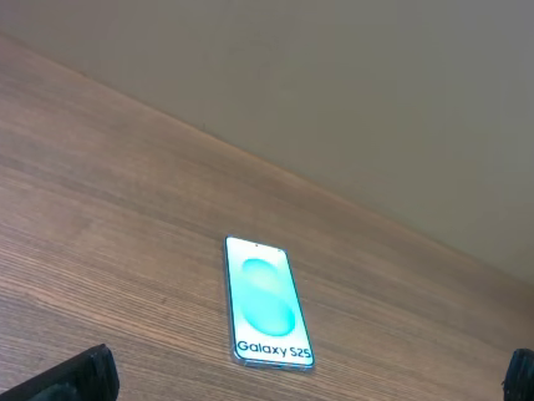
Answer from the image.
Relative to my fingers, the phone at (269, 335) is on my left.
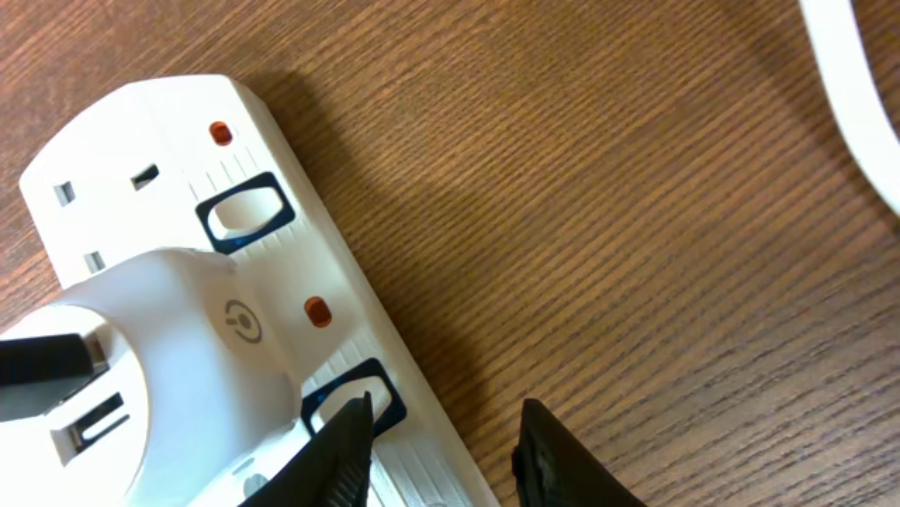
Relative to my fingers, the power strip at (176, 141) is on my left.
